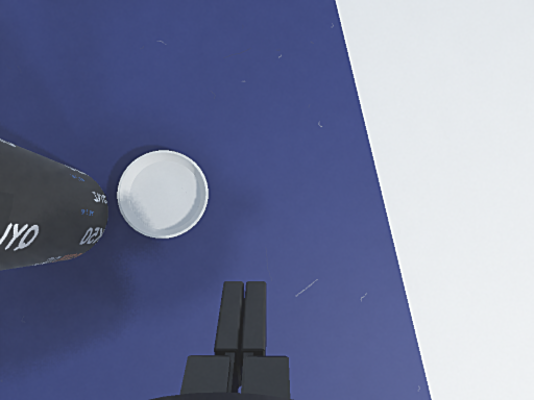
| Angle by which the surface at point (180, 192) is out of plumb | 90° |
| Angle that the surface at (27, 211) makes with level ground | 90° |
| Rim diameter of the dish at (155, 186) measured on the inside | 4.8 centimeters |
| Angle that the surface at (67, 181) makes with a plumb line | 0° |
